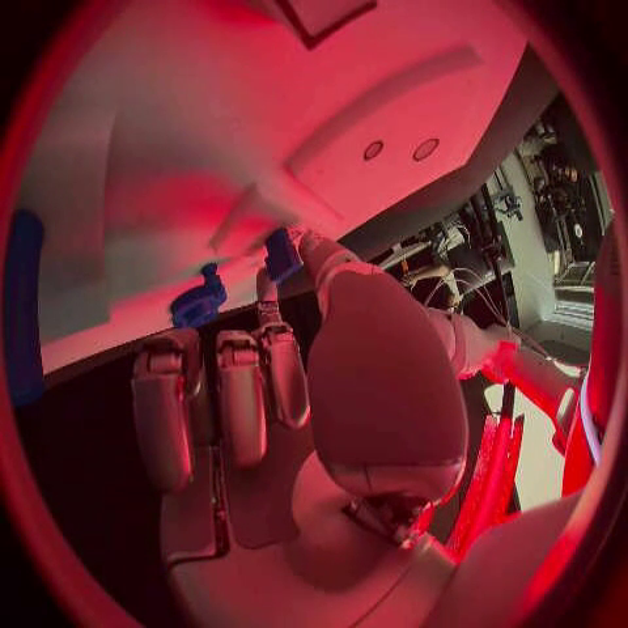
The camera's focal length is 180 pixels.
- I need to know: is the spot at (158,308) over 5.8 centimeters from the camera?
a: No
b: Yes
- b
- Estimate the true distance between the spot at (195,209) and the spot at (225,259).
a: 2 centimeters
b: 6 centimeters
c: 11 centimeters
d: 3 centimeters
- b
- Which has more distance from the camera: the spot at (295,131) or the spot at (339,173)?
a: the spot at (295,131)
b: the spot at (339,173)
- b
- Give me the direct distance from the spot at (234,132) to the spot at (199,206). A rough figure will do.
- 4 centimeters
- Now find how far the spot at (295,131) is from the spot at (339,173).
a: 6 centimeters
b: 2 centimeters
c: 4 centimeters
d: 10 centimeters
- c
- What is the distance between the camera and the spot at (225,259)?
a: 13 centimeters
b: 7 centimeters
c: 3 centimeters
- a
